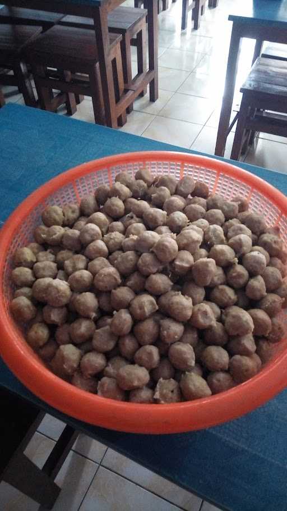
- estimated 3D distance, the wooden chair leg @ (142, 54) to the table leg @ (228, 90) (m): 0.83
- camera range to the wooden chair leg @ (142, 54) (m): 3.14
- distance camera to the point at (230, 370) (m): 1.50
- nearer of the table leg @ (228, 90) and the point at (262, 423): point at (262, 423)
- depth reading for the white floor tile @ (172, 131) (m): 3.00
